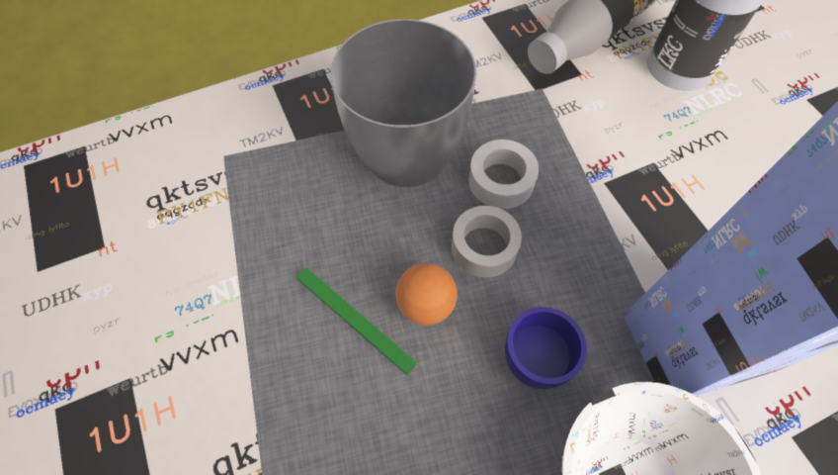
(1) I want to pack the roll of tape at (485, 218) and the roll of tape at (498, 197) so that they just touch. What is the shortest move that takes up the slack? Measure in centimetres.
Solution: 1.1 cm
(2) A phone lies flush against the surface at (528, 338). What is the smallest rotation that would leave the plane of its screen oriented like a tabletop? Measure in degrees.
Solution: 0 degrees
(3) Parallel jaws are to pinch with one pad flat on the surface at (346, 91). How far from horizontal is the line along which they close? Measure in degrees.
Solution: 6 degrees
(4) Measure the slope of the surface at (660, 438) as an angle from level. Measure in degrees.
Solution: 59 degrees
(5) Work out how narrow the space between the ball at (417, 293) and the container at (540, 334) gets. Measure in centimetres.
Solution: 3.7 cm
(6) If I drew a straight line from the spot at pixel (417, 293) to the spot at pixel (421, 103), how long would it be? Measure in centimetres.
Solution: 17.1 cm
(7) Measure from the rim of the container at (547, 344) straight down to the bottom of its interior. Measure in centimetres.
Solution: 2.2 cm
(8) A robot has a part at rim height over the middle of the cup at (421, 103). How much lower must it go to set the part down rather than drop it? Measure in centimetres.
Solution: 8.3 cm
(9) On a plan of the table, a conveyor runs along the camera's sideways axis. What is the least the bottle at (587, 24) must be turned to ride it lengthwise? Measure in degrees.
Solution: 44 degrees
